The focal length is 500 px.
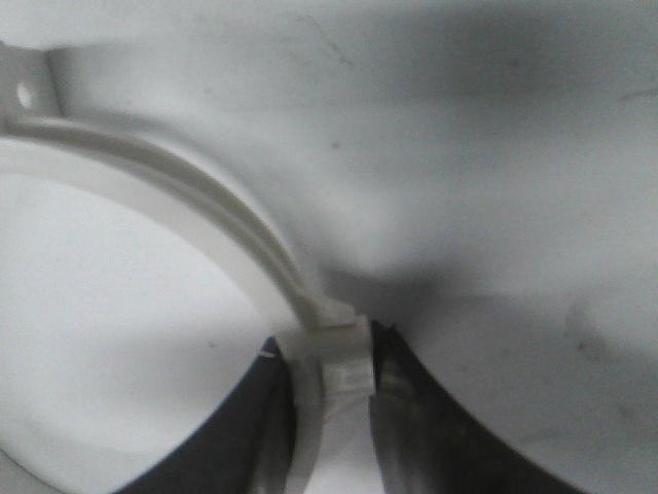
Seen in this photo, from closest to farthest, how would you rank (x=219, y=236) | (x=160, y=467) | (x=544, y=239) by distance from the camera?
(x=160, y=467) < (x=219, y=236) < (x=544, y=239)

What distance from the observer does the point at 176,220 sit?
0.095 meters

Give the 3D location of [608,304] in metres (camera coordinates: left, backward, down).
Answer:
(-0.065, -0.118, 0.016)

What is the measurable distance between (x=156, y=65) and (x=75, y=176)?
37 millimetres

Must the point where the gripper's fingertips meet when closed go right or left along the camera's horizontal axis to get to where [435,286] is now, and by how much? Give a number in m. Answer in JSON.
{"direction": "right", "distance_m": 0.023}

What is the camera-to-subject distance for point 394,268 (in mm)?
123

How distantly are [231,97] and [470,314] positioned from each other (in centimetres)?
7.7

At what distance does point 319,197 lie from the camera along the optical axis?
0.121 m

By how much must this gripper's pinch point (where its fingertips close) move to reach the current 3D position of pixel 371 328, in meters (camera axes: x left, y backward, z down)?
(-0.008, 0.000, -0.010)

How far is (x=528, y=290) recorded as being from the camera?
0.393ft

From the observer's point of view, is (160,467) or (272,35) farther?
(272,35)

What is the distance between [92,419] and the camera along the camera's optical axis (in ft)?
0.474

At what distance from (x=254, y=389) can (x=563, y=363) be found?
0.254ft

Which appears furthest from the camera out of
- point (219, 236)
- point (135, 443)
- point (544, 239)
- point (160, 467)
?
point (135, 443)

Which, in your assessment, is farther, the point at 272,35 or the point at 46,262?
the point at 46,262

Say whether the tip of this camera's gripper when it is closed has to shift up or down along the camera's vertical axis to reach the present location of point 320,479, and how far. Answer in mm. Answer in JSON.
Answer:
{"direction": "down", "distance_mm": 33}

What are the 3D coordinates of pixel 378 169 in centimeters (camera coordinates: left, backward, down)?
(-1.2, -11.8, -1.5)

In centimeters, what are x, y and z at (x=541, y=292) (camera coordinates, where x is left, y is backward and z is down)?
(-5.1, -11.9, 1.3)

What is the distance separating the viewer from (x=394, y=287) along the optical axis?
0.124 meters

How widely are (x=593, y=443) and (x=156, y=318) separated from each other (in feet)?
0.377

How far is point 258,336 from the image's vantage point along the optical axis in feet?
0.432

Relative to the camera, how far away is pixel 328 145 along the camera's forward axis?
0.118 meters

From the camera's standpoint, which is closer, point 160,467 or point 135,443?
point 160,467

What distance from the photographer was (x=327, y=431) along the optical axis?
0.134 meters

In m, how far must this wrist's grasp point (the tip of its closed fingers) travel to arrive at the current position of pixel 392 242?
0.033

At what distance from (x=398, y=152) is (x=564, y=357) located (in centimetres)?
6.3
